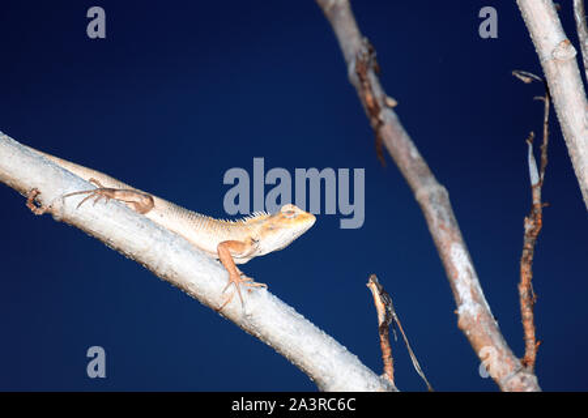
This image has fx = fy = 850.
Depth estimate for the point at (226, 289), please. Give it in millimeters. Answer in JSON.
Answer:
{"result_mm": 316}
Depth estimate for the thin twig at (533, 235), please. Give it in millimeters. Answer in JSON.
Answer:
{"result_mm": 261}
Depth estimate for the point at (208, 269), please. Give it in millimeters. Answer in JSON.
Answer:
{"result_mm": 316}
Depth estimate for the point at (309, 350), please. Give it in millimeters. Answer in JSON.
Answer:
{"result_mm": 310}
